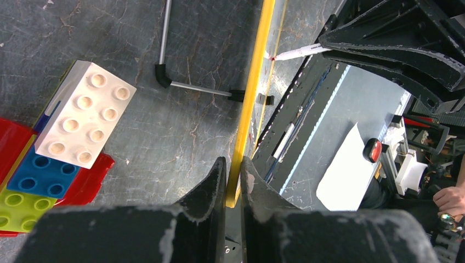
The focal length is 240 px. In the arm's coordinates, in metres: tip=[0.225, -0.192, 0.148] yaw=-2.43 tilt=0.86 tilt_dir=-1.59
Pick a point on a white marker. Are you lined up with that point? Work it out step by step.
White marker: at (312, 49)
Where the gripper would land if it went straight down: (152, 120)
Error right in the image ≈ 0.138 m
Error up in the image ≈ 0.073 m
Image right, in the arm's axes = (cos(yaw), sin(yaw)) = (cos(-2.43), sin(-2.43)) = (-0.757, -0.653)
Image up, in the arm's axes = (-sin(yaw), cos(yaw)) = (0.653, -0.757)
Move = error right × image right + error up × image up = 0.138 × (-0.757, -0.653) + 0.073 × (0.653, -0.757) = (-0.057, -0.145) m
Target = tip + move = (0.225, -0.192) + (-0.057, -0.145) = (0.168, -0.337) m
Length of the move = √((-0.057)² + (-0.145)²) = 0.156 m
Lined up (within 0.02 m)? 0.156 ≥ 0.02, so no
